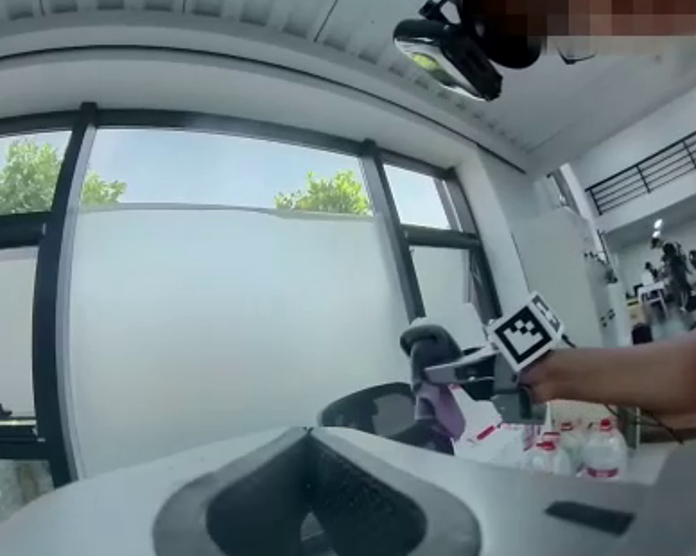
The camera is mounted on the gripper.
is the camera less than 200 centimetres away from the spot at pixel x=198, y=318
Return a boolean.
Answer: true
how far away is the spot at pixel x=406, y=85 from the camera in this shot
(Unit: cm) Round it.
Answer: 167
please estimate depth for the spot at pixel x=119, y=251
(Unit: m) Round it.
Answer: 0.91
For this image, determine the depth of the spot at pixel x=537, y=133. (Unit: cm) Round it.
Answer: 251
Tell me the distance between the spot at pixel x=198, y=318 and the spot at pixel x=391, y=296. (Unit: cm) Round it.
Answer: 109
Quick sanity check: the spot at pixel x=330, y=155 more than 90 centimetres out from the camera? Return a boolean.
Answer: true
